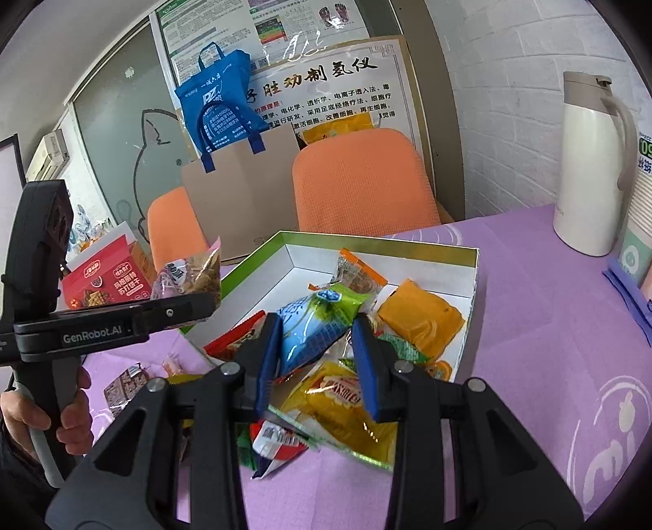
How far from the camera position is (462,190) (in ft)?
2.96

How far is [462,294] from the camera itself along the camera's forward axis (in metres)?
0.24

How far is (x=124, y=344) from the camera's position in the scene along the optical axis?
88 millimetres

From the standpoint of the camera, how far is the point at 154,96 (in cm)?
82.2

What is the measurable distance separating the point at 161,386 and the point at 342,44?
99.5 cm

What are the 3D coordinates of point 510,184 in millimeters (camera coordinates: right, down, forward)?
(549, -201, 520)

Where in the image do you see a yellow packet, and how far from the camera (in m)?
[346, 412], 0.151 m

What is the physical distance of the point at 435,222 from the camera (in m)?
0.60

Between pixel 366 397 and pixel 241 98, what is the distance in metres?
0.86

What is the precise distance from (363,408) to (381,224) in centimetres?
53.6

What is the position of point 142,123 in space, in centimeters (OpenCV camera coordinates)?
(-85.8, -66.5, 90.0)

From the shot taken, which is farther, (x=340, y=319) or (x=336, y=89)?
(x=336, y=89)

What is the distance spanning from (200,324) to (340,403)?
0.665 feet

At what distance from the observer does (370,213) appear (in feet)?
2.06

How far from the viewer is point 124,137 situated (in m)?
0.94

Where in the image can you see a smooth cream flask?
(591, 163)

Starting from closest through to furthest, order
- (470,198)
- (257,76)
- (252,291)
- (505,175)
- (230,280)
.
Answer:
1. (230,280)
2. (252,291)
3. (505,175)
4. (257,76)
5. (470,198)

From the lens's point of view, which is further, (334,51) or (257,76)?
(257,76)

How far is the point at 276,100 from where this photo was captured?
811mm
